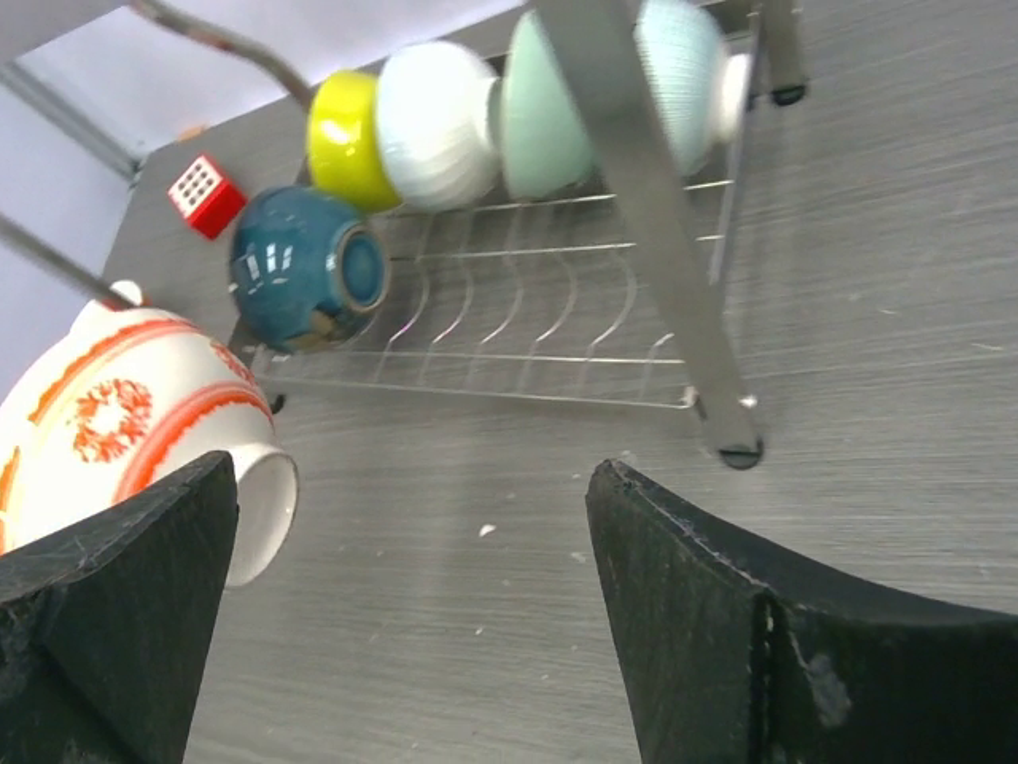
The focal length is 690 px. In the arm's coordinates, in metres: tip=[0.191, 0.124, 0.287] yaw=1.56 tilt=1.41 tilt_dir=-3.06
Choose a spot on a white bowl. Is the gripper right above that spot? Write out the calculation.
White bowl: pixel (435, 86)
Where the gripper would land: (688, 649)
Offset right in the image ≈ -0.069 m
Offset up in the image ≈ 0.332 m
Image right, in the arm's axes = (cos(yaw), sin(yaw)) = (cos(1.56), sin(1.56)) = (0.011, 1.000)
Image up, in the arm's axes = (-sin(yaw), cos(yaw)) = (-1.000, 0.011)
Move = offset right * image right + offset up * image up = -0.069 * (0.011, 1.000) + 0.332 * (-1.000, 0.011) = (-0.333, -0.065) m
Target = tip + move = (0.191, 0.124) + (-0.333, -0.065) = (-0.142, 0.059) m
Distance to move = sqrt((-0.333)^2 + (-0.065)^2) = 0.339 m
Lined up (within 0.02 m)? 0.339 >= 0.02, so no
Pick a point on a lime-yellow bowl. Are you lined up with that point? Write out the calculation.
Lime-yellow bowl: pixel (345, 167)
Where the gripper would land: (688, 649)
Offset right in the image ≈ -0.153 m
Offset up in the image ≈ 0.322 m
Image right, in the arm's axes = (cos(yaw), sin(yaw)) = (cos(1.56), sin(1.56)) = (0.011, 1.000)
Image up, in the arm's axes = (-sin(yaw), cos(yaw)) = (-1.000, 0.011)
Move = offset right * image right + offset up * image up = -0.153 * (0.011, 1.000) + 0.322 * (-1.000, 0.011) = (-0.324, -0.149) m
Target = tip + move = (0.191, 0.124) + (-0.324, -0.149) = (-0.133, -0.025) m
Distance to move = sqrt((-0.324)^2 + (-0.149)^2) = 0.357 m
Lined up (within 0.02 m)? 0.357 >= 0.02, so no
